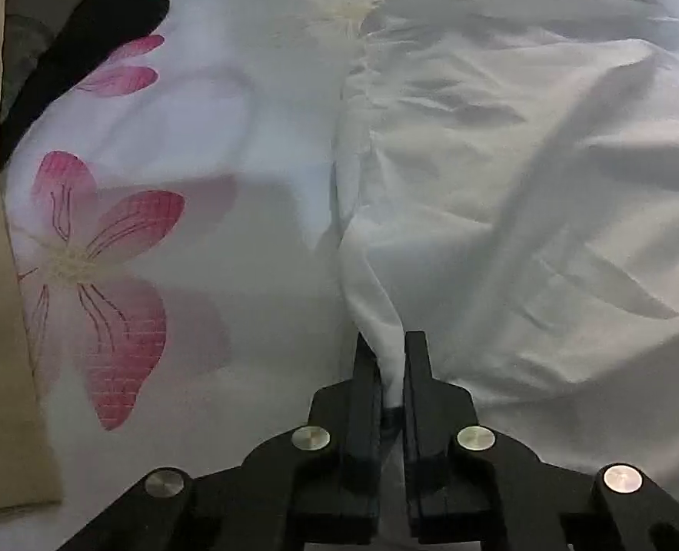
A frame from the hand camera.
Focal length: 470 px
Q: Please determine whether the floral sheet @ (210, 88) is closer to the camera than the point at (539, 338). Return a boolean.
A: false
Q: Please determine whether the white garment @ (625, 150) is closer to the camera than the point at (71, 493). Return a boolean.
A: false
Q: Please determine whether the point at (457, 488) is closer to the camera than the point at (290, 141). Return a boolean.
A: true
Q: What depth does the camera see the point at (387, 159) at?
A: 165 millimetres
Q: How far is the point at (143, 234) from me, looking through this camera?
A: 154 millimetres
